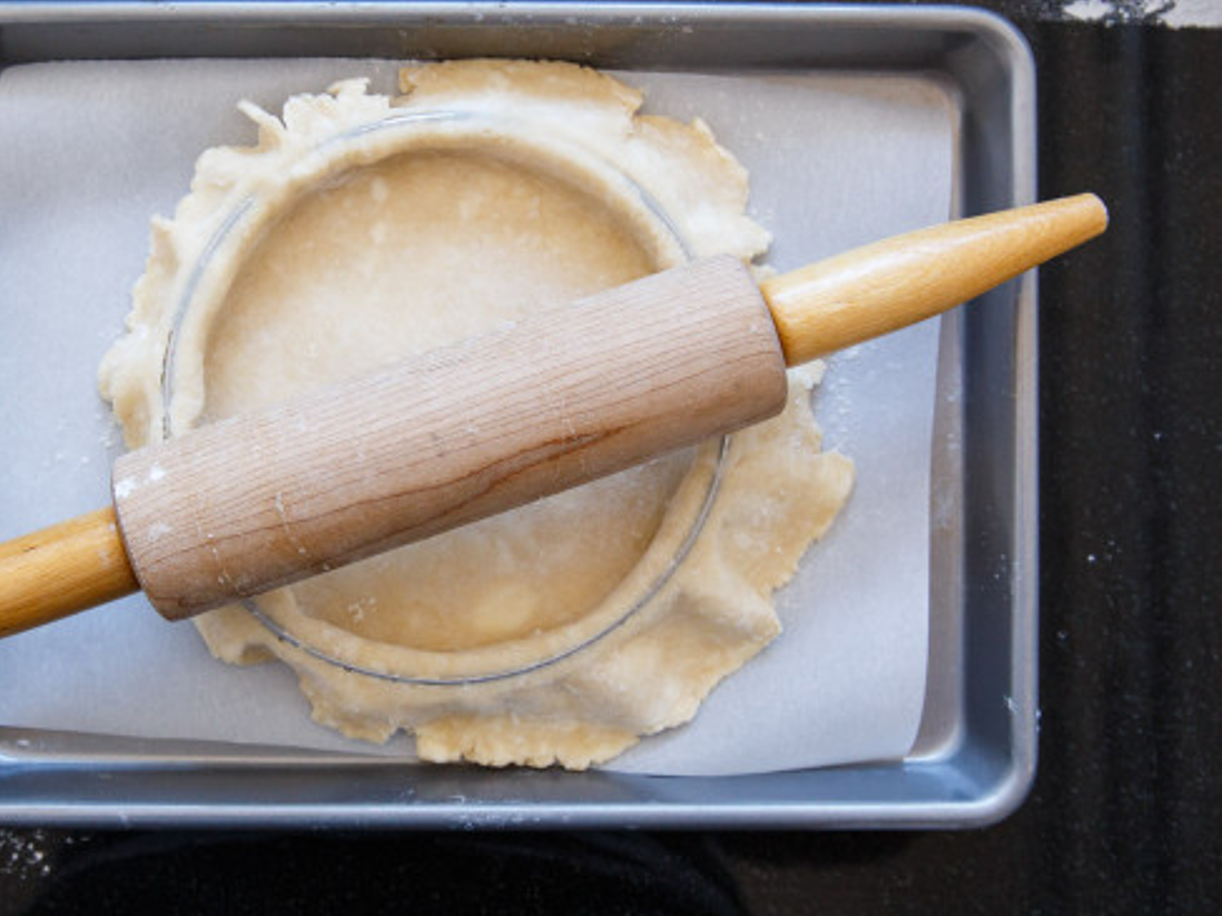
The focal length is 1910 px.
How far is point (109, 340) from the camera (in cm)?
78.5
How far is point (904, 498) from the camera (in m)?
0.784
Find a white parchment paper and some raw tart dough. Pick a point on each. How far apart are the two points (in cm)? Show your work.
White parchment paper: at (84, 302), depth ≈ 78.5 cm
Raw tart dough: at (447, 272), depth ≈ 75.9 cm
Difference in the image plane ≈ 15.0 cm
Depth difference = 78.5 − 75.9 = 2.6 cm
Distance = √(difference in the image plane² + depth difference²) = √(15.0² + 2.6²) = 15.2 cm
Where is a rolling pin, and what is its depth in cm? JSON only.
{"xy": [447, 437], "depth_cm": 66.0}
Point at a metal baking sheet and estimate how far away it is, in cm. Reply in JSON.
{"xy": [472, 796], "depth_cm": 76.6}
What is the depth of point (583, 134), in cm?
75.8
